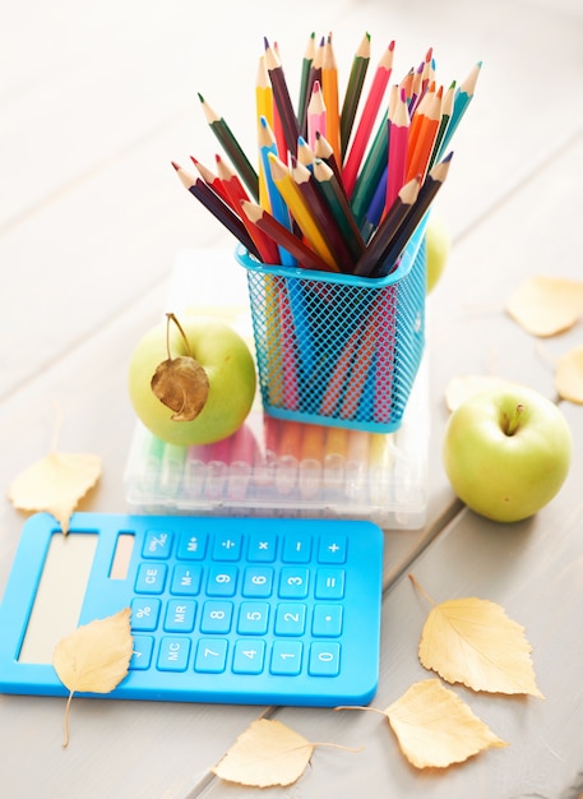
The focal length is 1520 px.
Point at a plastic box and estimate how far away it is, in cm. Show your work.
Location: (283, 452)
Edges: (138, 424), (426, 490)
Apparent size = sqrt((426 - 138)^2 + (490 - 424)^2) = 295 px
Actual size: about 16.7 cm
Distance = focal length * actual size / apparent size = 1520 * 16.7 / 295 = 86.0 cm
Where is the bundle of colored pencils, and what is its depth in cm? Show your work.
Location: (333, 161)
Edges: (221, 220), (479, 72)
Apparent size = sqrt((479 - 221)^2 + (220 - 72)^2) = 297 px
Actual size: about 15.1 cm
Distance = focal length * actual size / apparent size = 1520 * 15.1 / 297 = 77.3 cm
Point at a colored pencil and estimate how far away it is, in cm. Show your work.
Location: (368, 119)
Edges: (348, 195), (393, 41)
Apparent size = sqrt((393 - 348)^2 + (195 - 41)^2) = 160 px
Actual size: about 8.5 cm
Distance = focal length * actual size / apparent size = 1520 * 8.5 / 160 = 80.8 cm
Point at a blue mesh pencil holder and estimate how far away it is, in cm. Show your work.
Location: (338, 341)
Edges: (254, 338), (422, 341)
Apparent size = sqrt((422 - 254)^2 + (341 - 338)^2) = 168 px
Actual size: about 9.2 cm
Distance = focal length * actual size / apparent size = 1520 * 9.2 / 168 = 83.2 cm
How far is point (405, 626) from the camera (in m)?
0.798
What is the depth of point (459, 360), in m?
0.929
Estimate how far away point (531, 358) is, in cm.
92.5
